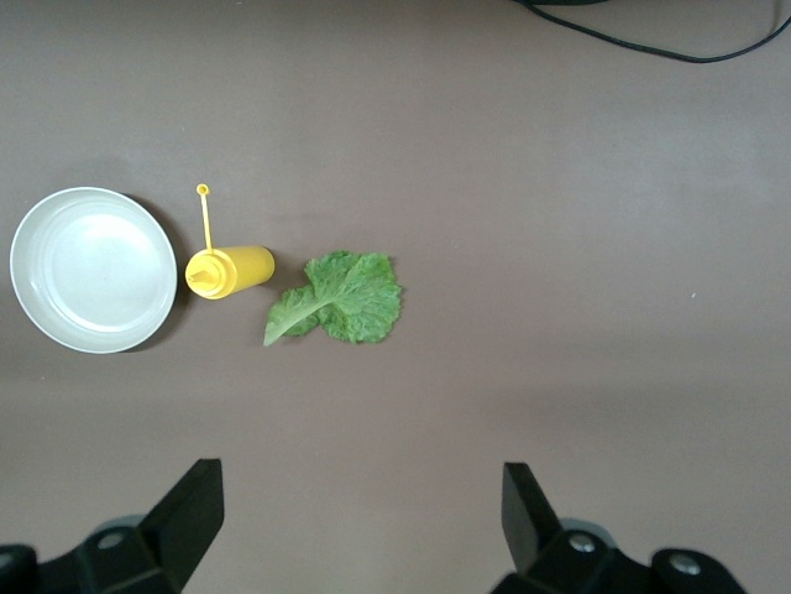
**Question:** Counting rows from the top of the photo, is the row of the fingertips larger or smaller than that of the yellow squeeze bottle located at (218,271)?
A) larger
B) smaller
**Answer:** A

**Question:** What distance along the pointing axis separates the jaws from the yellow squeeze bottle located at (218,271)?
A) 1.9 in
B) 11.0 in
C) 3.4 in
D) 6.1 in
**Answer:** B

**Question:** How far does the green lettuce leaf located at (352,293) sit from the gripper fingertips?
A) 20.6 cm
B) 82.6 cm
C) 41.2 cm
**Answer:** C

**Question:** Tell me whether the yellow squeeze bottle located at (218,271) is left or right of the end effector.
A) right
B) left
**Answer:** B

